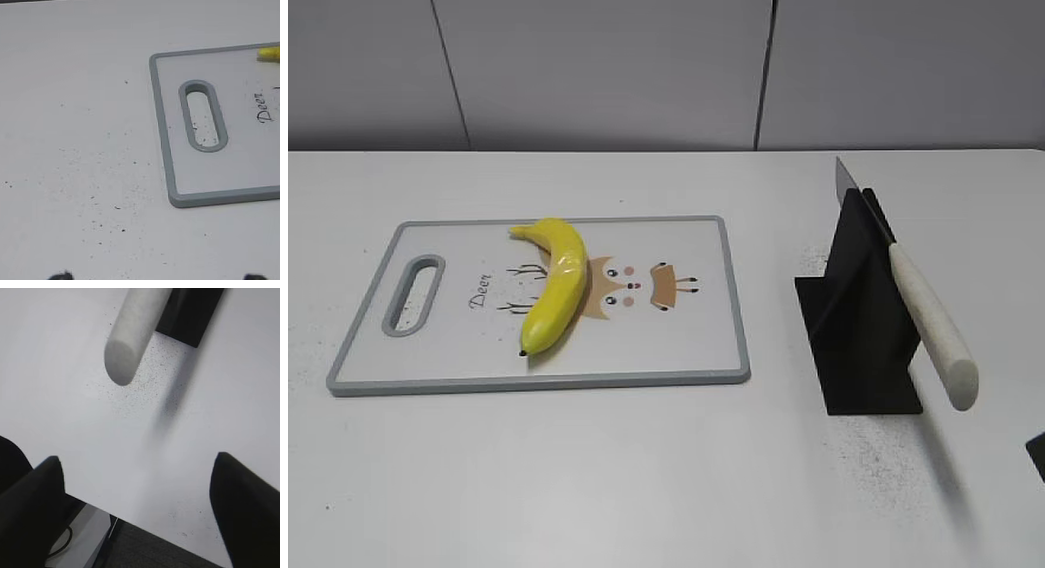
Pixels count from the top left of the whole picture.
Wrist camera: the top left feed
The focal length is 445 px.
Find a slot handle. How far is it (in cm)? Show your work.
Location: (203, 116)
Opposite edges: (184, 120), (221, 112)
Apparent size = √((221 − 184)² + (120 − 112)²) = 38 px
Physical size ≈ 4.1 cm
Depth = focal length × physical size ÷ apparent size = 445 × 4.1 ÷ 38 = 48.0 cm
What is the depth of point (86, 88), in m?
0.520
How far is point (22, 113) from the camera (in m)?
0.498
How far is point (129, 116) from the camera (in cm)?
48.8
